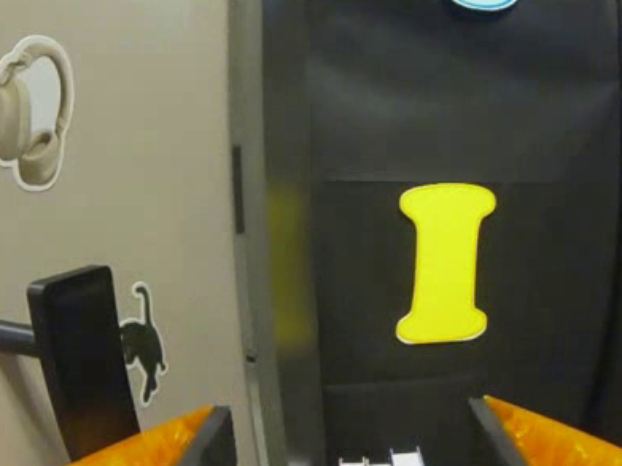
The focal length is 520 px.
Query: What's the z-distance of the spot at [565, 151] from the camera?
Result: Roughly 78.1 cm.
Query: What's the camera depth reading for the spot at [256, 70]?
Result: Roughly 30.5 cm.
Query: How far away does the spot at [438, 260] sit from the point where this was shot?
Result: Roughly 76.6 cm.
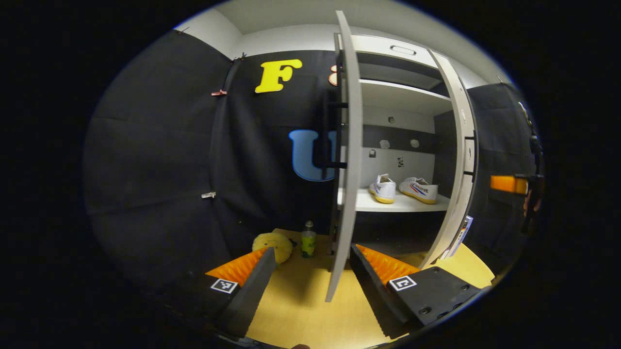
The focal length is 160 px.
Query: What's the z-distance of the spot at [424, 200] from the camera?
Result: Roughly 42.2 cm.
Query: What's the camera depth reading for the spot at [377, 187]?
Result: Roughly 49.8 cm.
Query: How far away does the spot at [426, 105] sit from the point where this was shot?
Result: Roughly 45.1 cm.
